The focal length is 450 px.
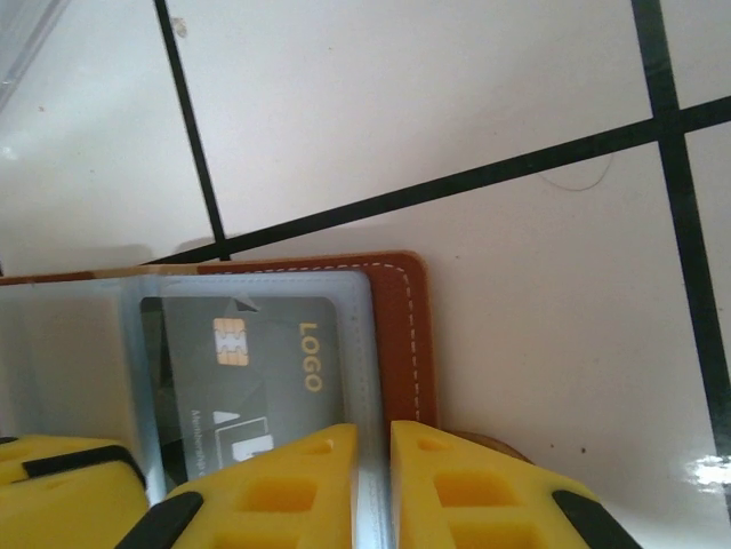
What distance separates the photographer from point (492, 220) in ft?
0.294

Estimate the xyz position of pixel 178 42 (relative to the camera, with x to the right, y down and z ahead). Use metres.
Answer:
(-0.047, -0.059, 0.113)

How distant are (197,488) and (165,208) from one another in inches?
3.21

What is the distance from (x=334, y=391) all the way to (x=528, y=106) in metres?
0.067

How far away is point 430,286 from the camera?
0.096 m

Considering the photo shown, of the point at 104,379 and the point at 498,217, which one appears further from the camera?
the point at 104,379

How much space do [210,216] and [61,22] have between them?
7.4cm

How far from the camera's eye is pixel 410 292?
92 mm

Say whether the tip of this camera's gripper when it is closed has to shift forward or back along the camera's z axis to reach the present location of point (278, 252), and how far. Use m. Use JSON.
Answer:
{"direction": "forward", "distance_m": 0.017}

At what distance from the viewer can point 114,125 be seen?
12.5cm

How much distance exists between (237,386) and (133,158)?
0.234 feet

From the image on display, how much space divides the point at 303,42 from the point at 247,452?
0.305 feet

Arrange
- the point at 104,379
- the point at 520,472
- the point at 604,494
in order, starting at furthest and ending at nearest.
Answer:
the point at 104,379
the point at 604,494
the point at 520,472

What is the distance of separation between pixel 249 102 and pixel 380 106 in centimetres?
3.4

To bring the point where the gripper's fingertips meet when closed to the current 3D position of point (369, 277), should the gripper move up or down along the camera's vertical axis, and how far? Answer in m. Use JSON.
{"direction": "up", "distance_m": 0.035}

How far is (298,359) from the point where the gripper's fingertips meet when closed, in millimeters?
24

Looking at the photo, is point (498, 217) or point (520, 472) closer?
point (520, 472)

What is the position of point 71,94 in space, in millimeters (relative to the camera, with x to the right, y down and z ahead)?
(-86, -54, 130)

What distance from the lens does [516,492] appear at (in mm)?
64

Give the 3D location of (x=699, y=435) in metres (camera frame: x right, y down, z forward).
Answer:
(0.061, 0.028, 0.081)

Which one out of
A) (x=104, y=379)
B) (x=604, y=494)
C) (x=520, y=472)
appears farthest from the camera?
(x=104, y=379)

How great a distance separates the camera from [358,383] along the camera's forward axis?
0.301ft

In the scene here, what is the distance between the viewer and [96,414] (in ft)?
0.399

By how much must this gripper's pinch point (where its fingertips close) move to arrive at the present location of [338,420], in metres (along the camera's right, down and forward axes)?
(-0.008, -0.005, 0.001)

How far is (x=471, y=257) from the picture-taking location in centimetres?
9.2

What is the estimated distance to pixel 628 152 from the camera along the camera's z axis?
0.259 feet

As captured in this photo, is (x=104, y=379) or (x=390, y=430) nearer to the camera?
(x=390, y=430)
